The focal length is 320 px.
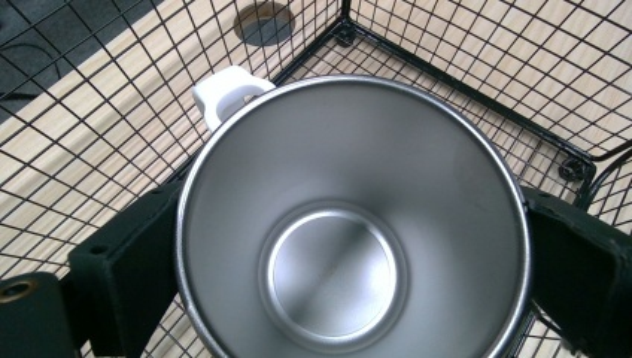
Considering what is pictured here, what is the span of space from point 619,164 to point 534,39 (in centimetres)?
11.6

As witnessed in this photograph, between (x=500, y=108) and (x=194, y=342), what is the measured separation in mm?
235

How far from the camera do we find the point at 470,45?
248mm

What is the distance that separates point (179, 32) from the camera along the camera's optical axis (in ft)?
0.838

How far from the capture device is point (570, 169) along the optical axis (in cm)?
20.3

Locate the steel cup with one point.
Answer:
(351, 224)

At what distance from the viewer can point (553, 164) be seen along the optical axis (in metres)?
0.207

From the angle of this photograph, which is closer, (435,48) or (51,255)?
(51,255)

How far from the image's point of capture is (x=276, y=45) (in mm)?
252

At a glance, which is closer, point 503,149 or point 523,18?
point 503,149

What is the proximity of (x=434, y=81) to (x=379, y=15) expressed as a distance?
0.255 ft

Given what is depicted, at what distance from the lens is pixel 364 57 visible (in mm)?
242

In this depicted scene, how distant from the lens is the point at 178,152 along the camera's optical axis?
214 millimetres

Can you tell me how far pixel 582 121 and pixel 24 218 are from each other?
0.366 metres

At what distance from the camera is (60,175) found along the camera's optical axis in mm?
206

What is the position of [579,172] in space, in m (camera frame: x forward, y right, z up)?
(0.202, 0.165, 0.004)

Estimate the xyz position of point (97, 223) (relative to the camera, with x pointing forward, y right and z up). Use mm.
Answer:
(195, -132, -26)

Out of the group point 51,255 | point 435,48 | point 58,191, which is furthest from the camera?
point 435,48
